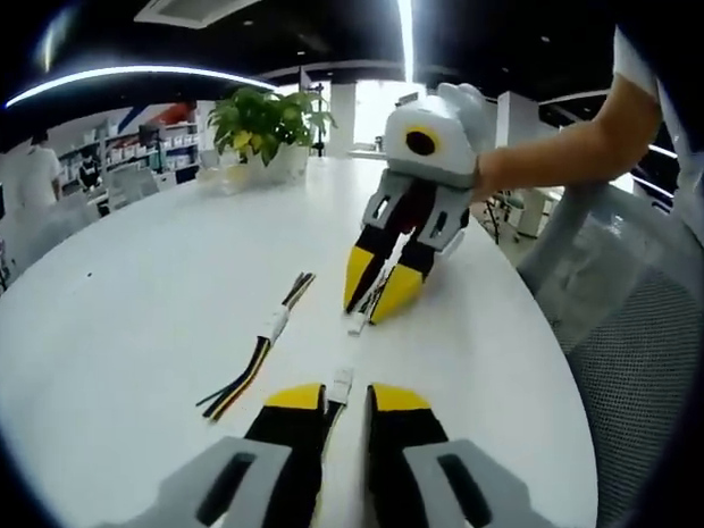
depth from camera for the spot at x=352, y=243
roughly 30.7 cm

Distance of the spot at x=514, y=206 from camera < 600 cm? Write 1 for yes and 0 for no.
1

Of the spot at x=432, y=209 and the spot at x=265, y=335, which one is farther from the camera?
the spot at x=432, y=209

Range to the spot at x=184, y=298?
roughly 19.0 cm

